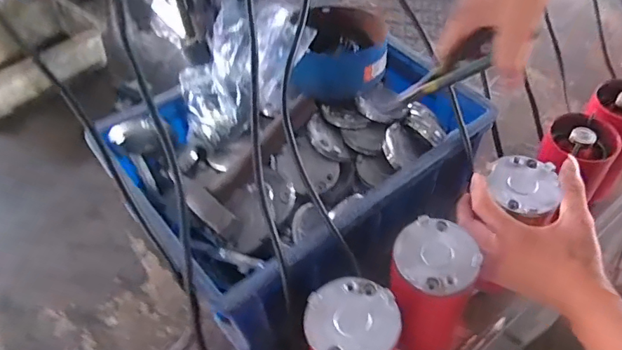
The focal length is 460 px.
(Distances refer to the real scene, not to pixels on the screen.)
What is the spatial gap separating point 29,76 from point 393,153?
2.058ft

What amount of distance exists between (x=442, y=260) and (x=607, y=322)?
14.2cm

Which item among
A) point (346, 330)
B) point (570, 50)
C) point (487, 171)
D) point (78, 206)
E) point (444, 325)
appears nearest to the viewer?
point (346, 330)

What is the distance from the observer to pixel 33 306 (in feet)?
1.96

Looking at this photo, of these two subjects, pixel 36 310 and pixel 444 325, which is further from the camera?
pixel 36 310

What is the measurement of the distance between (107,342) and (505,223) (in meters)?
0.46

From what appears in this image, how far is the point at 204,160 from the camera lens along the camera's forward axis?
1.857 feet

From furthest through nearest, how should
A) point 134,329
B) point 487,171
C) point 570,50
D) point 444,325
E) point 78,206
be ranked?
point 570,50
point 78,206
point 134,329
point 444,325
point 487,171

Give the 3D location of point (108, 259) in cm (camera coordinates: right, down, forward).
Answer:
(-25.9, 11.1, 62.8)

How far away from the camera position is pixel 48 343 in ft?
1.84

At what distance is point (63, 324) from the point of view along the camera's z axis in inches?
22.70

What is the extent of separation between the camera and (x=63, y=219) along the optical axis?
2.227ft

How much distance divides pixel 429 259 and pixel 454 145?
0.18m

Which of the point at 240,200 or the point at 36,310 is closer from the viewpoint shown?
the point at 240,200

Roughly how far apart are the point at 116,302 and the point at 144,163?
0.18m

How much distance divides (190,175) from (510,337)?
1.11 meters

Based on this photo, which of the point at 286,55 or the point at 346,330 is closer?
the point at 346,330

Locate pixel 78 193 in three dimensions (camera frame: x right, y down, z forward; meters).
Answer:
(-0.328, 0.028, 0.705)

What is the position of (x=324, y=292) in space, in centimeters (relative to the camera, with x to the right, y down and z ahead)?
(1.2, 9.8, 38.5)

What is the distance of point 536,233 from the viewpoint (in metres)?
0.40

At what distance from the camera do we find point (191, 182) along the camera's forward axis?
51.3 cm

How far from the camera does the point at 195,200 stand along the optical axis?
509 millimetres

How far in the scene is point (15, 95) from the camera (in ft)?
2.62
